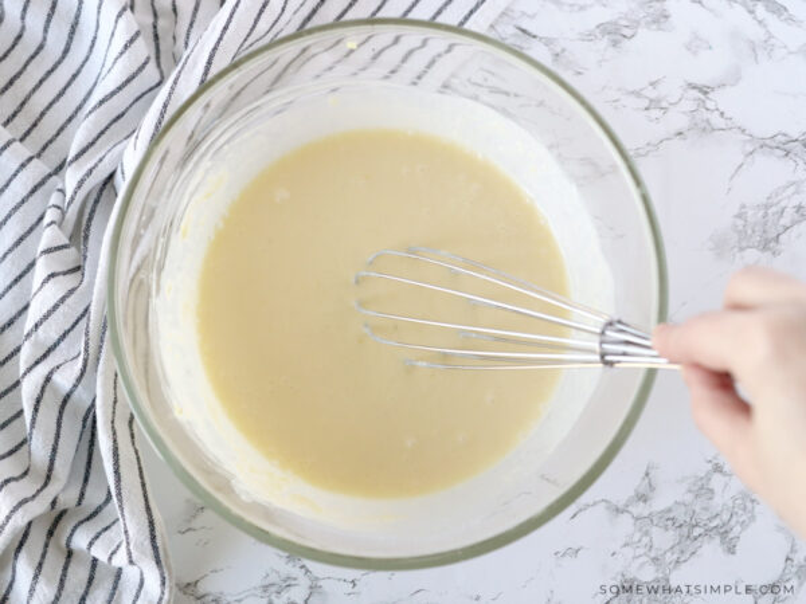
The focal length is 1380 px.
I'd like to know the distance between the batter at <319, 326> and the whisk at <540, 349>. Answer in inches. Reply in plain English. About 4.1 inches apart.
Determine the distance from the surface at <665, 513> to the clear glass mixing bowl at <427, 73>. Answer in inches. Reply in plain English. About 9.4 inches.
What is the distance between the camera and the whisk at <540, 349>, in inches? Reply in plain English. It's about 24.8 inches away.
